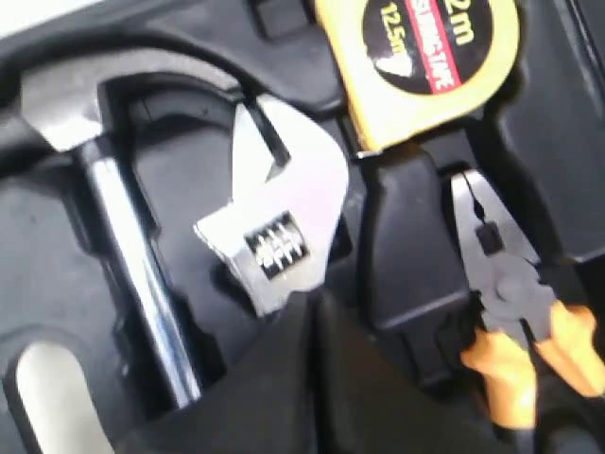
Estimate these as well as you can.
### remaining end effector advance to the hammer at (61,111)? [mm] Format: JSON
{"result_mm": 39}

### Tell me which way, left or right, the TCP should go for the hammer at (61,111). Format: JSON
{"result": "left"}

